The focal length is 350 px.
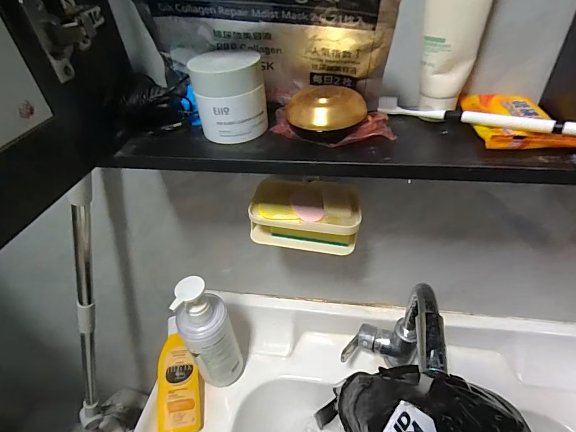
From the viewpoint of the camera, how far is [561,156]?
11.67 inches

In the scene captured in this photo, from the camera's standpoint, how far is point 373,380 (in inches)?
18.31

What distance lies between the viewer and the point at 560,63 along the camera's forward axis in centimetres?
33.5

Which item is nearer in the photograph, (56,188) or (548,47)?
(56,188)

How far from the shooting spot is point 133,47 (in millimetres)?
407

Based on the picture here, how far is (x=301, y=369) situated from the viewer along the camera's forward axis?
2.163ft

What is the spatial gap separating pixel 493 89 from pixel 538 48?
48mm

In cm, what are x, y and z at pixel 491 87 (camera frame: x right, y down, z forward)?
(21.2, -13.5, 36.4)

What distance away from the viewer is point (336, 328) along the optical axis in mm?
649

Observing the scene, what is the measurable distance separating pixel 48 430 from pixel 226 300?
1.207 meters

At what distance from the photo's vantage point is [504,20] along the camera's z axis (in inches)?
13.03

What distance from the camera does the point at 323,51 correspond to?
1.146ft

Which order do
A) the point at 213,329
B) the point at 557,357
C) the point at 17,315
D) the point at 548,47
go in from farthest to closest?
the point at 17,315 → the point at 557,357 → the point at 213,329 → the point at 548,47

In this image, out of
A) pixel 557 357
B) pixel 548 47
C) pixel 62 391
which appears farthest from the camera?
pixel 62 391

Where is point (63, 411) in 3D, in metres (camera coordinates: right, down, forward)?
(-0.871, 0.758, 1.353)

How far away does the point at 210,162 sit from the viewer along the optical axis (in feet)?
1.198

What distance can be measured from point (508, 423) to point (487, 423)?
0.019 metres

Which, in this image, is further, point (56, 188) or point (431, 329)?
point (431, 329)

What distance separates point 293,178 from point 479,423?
1.118 feet

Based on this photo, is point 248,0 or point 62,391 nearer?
point 248,0

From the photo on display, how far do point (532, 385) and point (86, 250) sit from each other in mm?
770

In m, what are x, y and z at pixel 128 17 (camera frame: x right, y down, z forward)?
(-0.177, -0.220, 0.386)

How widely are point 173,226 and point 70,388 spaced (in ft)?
3.932
